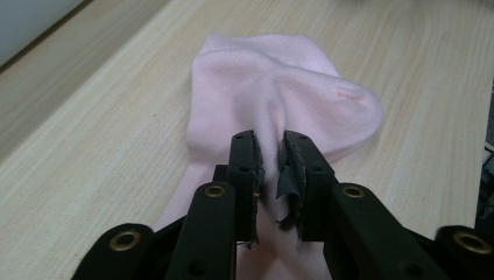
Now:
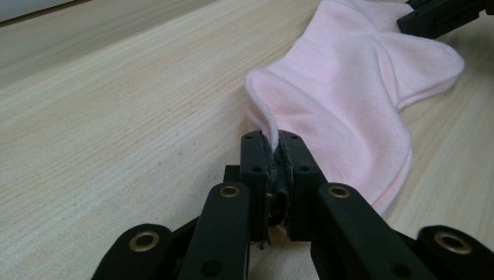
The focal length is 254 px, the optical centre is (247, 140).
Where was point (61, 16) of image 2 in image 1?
out of view
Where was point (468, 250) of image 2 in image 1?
on the gripper
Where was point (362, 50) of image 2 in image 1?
[261, 127]
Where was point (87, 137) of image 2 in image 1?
out of view
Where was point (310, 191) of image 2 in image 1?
on the gripper
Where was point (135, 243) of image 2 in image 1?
on the gripper
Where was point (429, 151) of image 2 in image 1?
hidden
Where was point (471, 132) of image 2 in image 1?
[409, 182]
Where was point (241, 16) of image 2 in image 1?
[115, 101]
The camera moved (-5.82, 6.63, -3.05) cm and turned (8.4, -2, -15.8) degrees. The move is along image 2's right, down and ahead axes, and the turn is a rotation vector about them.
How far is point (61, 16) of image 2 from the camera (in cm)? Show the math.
In image 1: out of view, so can't triangulate
Depth by eye ≈ 14.8 cm
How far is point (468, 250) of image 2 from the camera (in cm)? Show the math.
In image 1: it moves with the camera, so can't triangulate
Depth by eye ≈ 5.2 cm
